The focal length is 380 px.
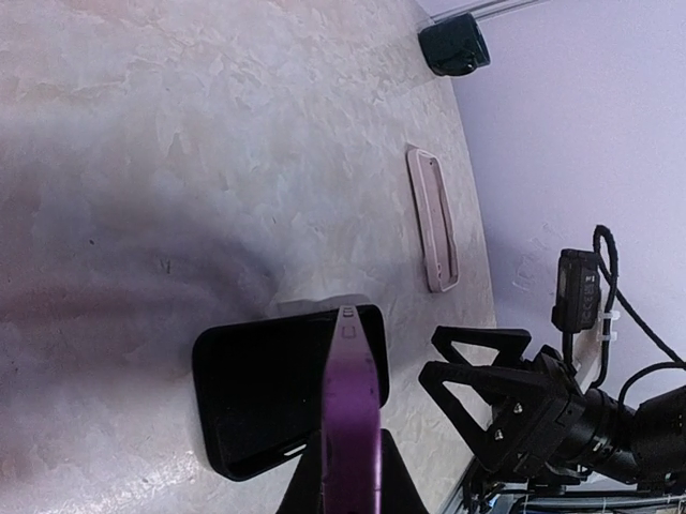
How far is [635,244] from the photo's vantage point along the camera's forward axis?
51.9 centimetres

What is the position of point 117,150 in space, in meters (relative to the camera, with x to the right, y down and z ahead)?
(-0.096, -0.046, 0.137)

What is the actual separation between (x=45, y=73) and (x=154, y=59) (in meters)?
0.058

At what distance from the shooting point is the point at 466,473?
1.381ft

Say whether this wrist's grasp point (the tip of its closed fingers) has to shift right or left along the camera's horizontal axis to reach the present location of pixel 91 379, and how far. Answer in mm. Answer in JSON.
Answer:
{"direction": "left", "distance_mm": 97}

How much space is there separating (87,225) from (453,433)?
0.414m

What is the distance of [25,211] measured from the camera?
0.103 metres

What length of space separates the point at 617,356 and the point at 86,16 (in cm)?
80.2

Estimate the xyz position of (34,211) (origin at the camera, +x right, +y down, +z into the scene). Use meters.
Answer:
(-0.113, -0.017, 0.106)

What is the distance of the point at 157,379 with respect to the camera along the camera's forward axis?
14.0 centimetres

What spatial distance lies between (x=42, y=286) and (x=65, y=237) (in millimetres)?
21

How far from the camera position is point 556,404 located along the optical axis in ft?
0.590

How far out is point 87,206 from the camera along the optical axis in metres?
0.125

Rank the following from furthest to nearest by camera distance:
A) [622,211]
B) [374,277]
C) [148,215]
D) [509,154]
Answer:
[509,154]
[622,211]
[374,277]
[148,215]

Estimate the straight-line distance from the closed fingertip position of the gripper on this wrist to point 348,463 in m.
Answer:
0.033

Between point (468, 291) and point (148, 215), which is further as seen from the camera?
point (468, 291)

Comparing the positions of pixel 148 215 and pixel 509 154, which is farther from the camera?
pixel 509 154

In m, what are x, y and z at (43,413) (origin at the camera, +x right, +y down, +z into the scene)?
(-0.108, 0.056, 0.098)

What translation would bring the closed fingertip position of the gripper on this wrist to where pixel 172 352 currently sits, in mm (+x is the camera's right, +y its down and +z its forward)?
(-75, -10, 54)

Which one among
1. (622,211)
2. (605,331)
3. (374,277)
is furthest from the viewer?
(622,211)

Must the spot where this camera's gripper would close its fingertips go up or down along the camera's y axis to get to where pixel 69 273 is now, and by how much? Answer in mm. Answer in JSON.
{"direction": "up", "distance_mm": 45}

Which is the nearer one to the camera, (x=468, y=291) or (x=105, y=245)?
(x=105, y=245)

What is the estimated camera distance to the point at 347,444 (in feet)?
0.211

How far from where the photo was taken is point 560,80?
559mm

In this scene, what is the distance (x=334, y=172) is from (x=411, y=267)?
12.6 centimetres

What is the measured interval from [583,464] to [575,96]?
607 mm

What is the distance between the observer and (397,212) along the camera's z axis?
0.341 meters
